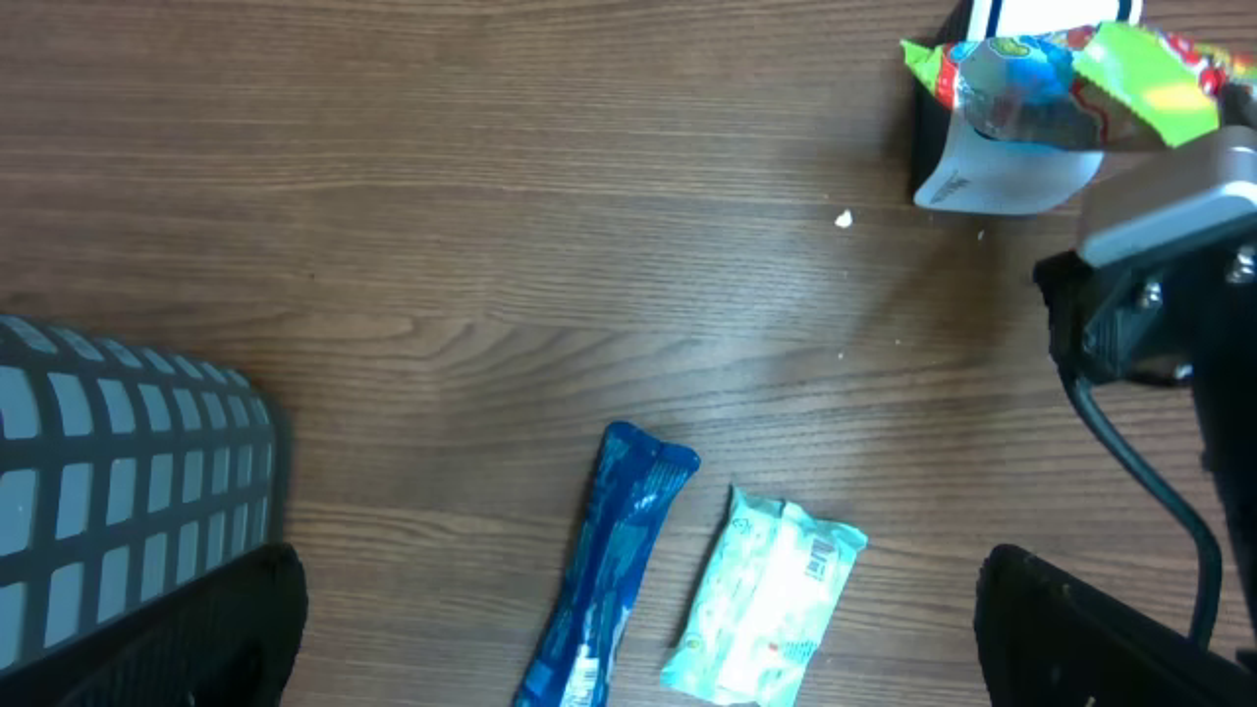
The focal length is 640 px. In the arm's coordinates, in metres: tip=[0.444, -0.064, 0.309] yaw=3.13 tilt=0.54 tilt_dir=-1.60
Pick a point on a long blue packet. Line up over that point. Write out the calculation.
Long blue packet: at (649, 468)
Where the gripper would land: (623, 452)
Error right in the picture ≈ 0.015 m
Error up in the picture ≈ -0.009 m
Picture right, in the arm's axes = (cos(yaw), sin(yaw)) = (cos(3.13), sin(3.13)) = (-1.000, 0.012)
Picture up, in the arm's axes = (-sin(yaw), cos(yaw)) = (-0.012, -1.000)
Move = error right × picture right + error up × picture up = 0.015 × (-1.000, 0.012) + (-0.009) × (-0.012, -1.000) = (-0.015, 0.009) m
Goal = tip + move = (0.444, -0.064) + (-0.015, 0.009) = (0.429, -0.055) m
Length of the move = √((-0.015)² + 0.009²) = 0.017 m
Lined up already (within 0.02 m)? 0.017 < 0.02, so yes
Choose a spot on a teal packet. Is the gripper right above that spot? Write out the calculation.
Teal packet: at (782, 558)
Where the gripper would land: (623, 452)
Error right in the picture ≈ 0.094 m
Error up in the picture ≈ -0.060 m
Picture right, in the arm's axes = (cos(yaw), sin(yaw)) = (cos(3.13), sin(3.13)) = (-1.000, 0.012)
Picture up, in the arm's axes = (-sin(yaw), cos(yaw)) = (-0.012, -1.000)
Move = error right × picture right + error up × picture up = 0.094 × (-1.000, 0.012) + (-0.060) × (-0.012, -1.000) = (-0.093, 0.061) m
Goal = tip + move = (0.444, -0.064) + (-0.093, 0.061) = (0.351, -0.003) m
Length of the move = √((-0.093)² + 0.061²) = 0.111 m
Lined up (within 0.02 m)? 0.111 ≥ 0.02, so no
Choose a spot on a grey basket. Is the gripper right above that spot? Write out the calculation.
Grey basket: at (142, 433)
Where the gripper would land: (623, 452)
Error right in the picture ≈ -0.194 m
Error up in the picture ≈ 0.013 m
Picture right, in the arm's axes = (cos(yaw), sin(yaw)) = (cos(3.13), sin(3.13)) = (-1.000, 0.012)
Picture up, in the arm's axes = (-sin(yaw), cos(yaw)) = (-0.012, -1.000)
Move = error right × picture right + error up × picture up = -0.194 × (-1.000, 0.012) + 0.013 × (-0.012, -1.000) = (0.194, -0.015) m
Goal = tip + move = (0.444, -0.064) + (0.194, -0.015) = (0.638, -0.079) m
Length of the move = √(0.194² + (-0.015)²) = 0.195 m
Lined up (within 0.02 m)? 0.195 ≥ 0.02, so no
